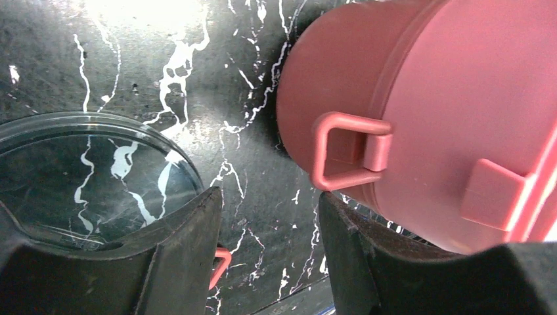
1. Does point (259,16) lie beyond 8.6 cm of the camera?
yes
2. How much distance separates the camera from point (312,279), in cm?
35.2 cm
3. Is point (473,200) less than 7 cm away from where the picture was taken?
no
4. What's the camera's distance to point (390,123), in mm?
132 mm
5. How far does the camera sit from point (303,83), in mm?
179 mm
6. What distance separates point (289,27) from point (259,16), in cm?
2.7 cm
